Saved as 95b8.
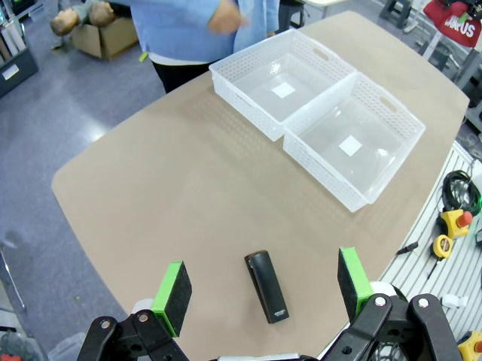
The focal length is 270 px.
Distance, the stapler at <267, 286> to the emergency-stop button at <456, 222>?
I'd say 589 mm.
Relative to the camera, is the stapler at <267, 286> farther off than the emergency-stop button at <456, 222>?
Nope.
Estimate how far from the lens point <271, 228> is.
Its depth is about 478 mm.
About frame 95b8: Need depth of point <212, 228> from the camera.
470 mm, roughly.
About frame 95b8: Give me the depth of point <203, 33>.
The depth is 628 mm.
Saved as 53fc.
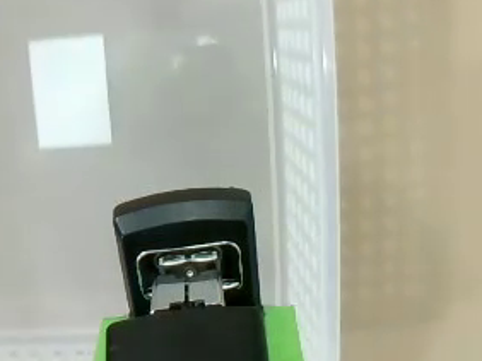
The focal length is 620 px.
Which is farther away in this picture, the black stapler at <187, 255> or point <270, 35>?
Point <270, 35> is further away.
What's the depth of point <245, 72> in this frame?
Point <245, 72> sits about 282 mm away.
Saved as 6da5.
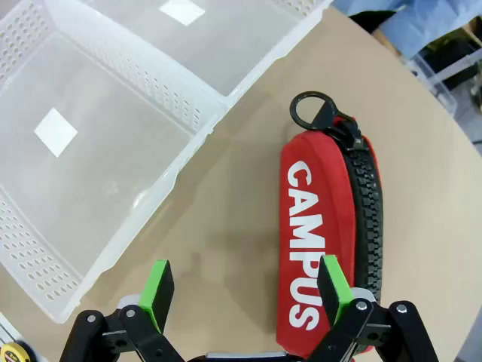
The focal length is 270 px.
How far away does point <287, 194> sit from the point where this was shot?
255 mm from the camera.
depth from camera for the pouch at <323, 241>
The depth is 211 mm.
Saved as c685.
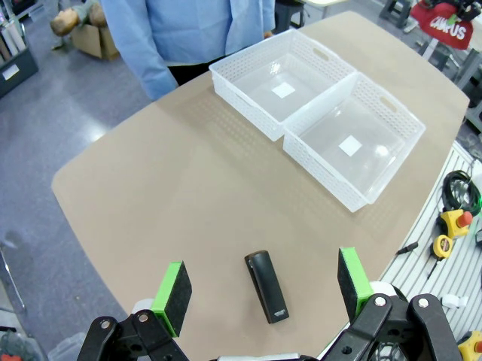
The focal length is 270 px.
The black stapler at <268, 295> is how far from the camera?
Roughly 388 mm from the viewpoint.
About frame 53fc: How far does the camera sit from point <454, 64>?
291 mm or so.
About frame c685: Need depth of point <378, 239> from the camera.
Depth: 479 mm.
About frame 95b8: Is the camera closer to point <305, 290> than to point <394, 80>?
Yep.
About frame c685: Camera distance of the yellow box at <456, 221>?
590 mm, roughly.
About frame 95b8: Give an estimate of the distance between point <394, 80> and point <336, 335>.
Around 718 mm.
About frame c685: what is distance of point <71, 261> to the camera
Its depth is about 1228 mm.
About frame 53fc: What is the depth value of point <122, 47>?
Somewhere near 275 mm.
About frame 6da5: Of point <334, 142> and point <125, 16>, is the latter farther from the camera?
Yep.
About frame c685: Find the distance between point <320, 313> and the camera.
Depth: 414 mm.
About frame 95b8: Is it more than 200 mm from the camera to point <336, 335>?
Yep.
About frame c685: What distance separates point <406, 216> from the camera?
It's roughly 506 mm from the lens.
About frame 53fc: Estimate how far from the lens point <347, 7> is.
I'd say 280 mm.
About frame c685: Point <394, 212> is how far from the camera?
Looks like 506 mm.
